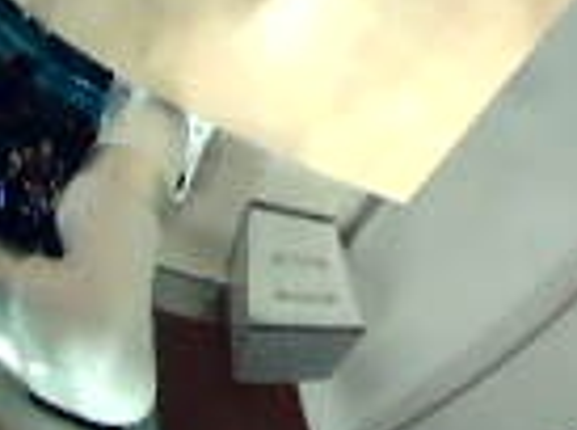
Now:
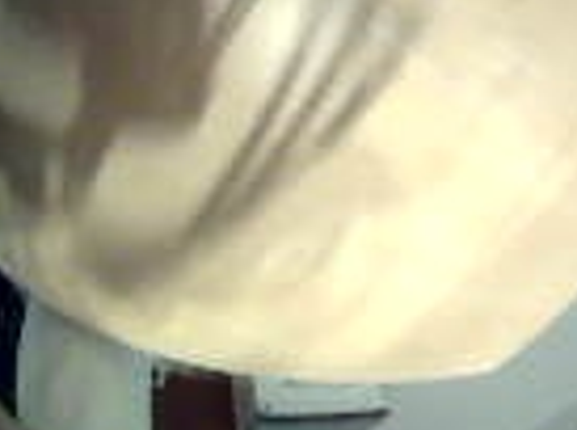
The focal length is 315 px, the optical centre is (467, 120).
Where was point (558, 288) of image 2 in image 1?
[432, 122]
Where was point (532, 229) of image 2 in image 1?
[393, 60]
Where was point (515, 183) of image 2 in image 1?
[375, 27]
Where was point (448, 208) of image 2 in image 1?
[344, 34]
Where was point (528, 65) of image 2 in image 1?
out of view
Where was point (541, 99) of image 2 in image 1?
out of view
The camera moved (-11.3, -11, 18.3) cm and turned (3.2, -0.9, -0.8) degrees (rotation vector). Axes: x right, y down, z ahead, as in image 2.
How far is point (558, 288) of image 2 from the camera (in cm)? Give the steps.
Same point in image 1: (432, 122)
Lens distortion: too large to triangulate
Depth by eye ≈ 23.2 cm
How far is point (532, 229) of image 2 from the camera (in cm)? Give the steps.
Same point in image 1: (393, 60)
Lens distortion: small
Without the rotation = (393, 60) rotated by (-3.2, 0.9, 0.8) degrees = (400, 77)
Parallax in y = 77 − 229 = -152 px
Pixels from centre = 77 − 120 = -43 px
Depth = (focal length × move down − pixels from centre × move ahead) ÷ parallax = (315 × (-11) − (-43) × 18.3) ÷ (-152) = (-3465 − (-786.9)) ÷ (-152) = -2678.1 ÷ (-152) = 17.6 cm
